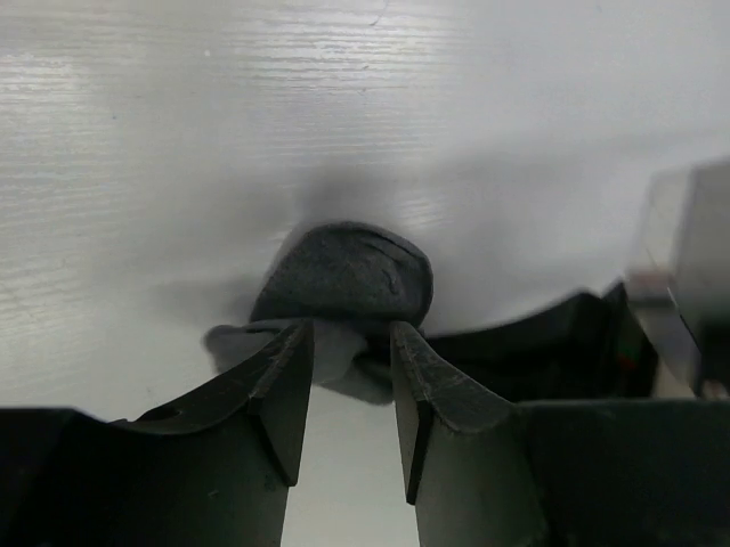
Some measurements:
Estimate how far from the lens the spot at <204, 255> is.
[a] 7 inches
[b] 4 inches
a
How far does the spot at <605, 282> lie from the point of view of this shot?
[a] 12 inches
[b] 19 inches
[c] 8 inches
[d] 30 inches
a
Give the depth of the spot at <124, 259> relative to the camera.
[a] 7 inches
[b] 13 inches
a
